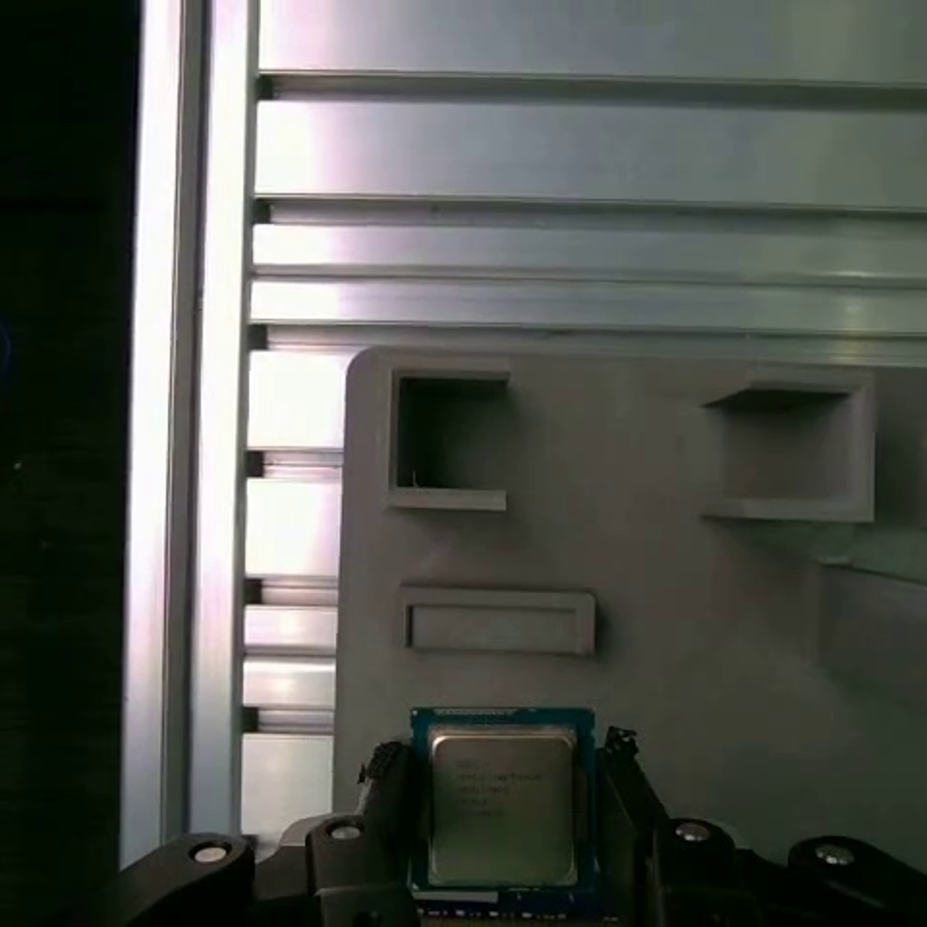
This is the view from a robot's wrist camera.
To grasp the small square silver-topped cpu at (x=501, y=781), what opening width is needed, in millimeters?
28 mm
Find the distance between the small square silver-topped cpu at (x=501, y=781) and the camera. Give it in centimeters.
15.1 cm
